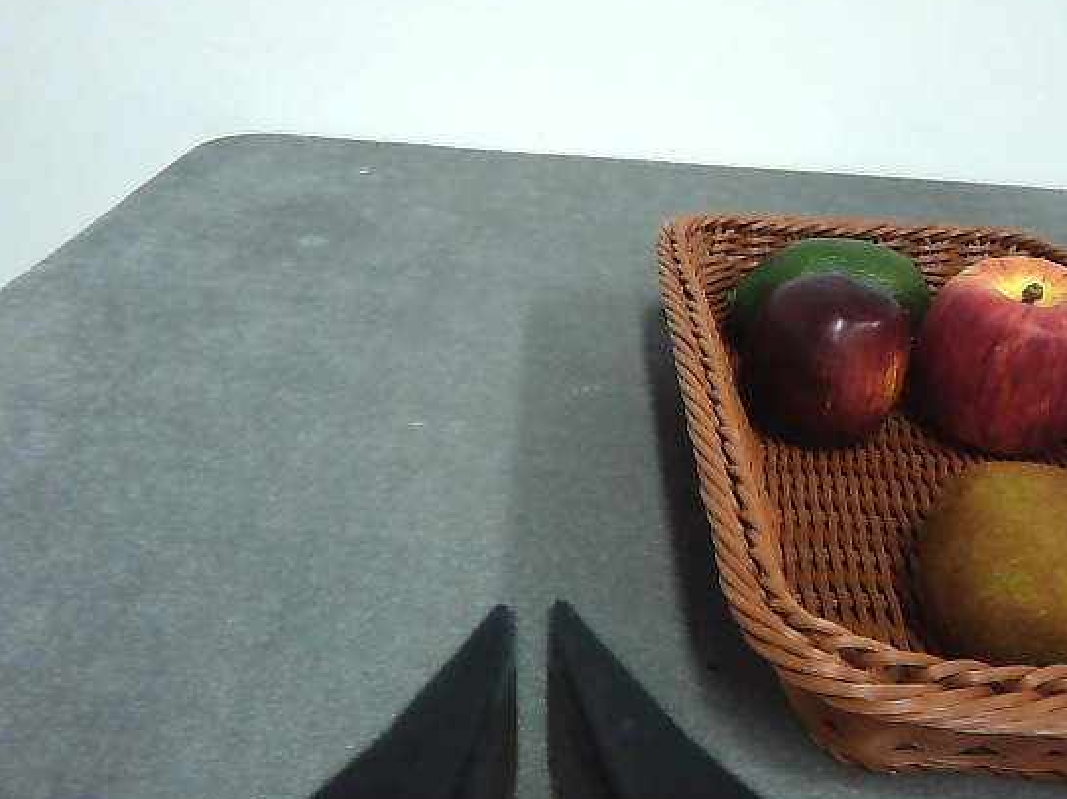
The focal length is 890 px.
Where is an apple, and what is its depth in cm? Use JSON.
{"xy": [1020, 355], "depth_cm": 32.1}
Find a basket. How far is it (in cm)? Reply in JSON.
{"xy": [754, 514], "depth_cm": 23.4}
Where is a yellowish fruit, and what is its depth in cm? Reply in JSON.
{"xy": [1034, 563], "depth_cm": 23.9}
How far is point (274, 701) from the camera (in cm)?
25.0
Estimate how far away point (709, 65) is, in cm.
66.7
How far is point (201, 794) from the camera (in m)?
0.225
